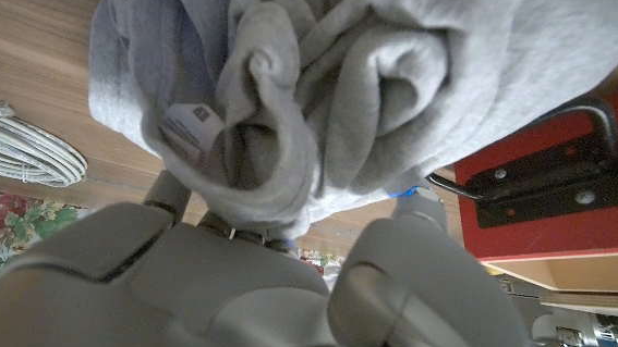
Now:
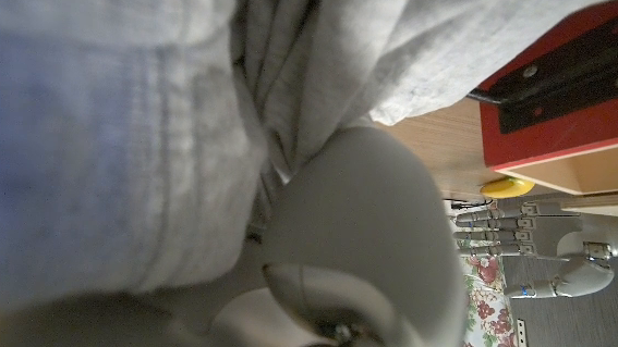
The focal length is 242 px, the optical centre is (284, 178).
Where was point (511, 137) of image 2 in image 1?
[489, 232]
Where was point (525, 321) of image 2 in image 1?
out of view
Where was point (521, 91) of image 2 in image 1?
[494, 191]
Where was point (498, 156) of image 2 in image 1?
[478, 249]
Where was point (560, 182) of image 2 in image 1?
[537, 277]
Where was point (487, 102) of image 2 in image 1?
[465, 196]
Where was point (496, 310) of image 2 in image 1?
out of view
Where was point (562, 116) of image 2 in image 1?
[533, 220]
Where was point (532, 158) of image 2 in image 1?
[510, 256]
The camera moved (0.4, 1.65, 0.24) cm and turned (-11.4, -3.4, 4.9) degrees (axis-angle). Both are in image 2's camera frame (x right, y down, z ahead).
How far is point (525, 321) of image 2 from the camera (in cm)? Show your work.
Same point in image 1: out of view, so can't triangulate
Depth by eye ≈ 153.4 cm
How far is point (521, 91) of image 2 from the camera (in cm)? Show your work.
Same point in image 1: (494, 191)
Lens distortion: small, but non-square pixels can throw off triangulation
Depth by eye ≈ 17.6 cm
